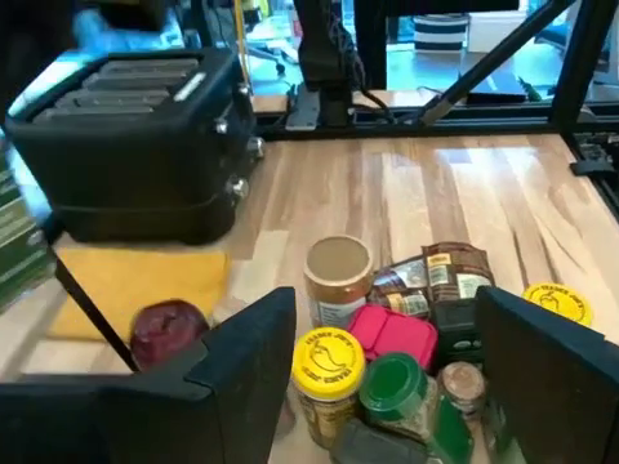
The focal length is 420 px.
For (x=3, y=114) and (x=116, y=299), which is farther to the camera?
(x=116, y=299)

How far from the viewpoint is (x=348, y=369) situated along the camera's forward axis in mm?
268

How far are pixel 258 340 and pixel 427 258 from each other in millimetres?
404

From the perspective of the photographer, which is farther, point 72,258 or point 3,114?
point 72,258

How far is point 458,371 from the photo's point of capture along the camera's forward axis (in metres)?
0.308

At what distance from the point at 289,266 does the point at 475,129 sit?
1.286 ft

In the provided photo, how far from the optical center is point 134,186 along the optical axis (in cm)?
48.9

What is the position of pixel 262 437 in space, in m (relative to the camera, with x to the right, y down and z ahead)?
(-0.009, 0.040, 0.080)

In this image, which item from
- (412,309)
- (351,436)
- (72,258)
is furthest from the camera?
(72,258)

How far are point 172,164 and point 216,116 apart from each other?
0.277ft

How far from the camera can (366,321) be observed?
326 millimetres

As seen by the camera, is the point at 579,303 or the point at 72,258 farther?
the point at 72,258

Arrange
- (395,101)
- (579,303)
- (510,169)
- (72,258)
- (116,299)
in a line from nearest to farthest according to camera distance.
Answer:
(579,303) → (116,299) → (72,258) → (510,169) → (395,101)

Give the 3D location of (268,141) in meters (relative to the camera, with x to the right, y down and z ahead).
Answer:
(-0.067, -0.154, 0.714)

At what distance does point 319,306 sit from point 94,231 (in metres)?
0.348

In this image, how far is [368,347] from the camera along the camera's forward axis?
307 mm

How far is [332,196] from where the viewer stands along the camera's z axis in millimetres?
584

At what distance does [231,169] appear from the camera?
548mm

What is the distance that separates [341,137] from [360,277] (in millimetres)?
420

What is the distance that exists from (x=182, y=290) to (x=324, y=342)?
0.798 feet

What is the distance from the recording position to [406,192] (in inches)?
22.57

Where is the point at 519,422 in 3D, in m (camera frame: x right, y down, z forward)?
(0.042, 0.038, 0.080)

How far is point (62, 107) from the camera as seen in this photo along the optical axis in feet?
1.661
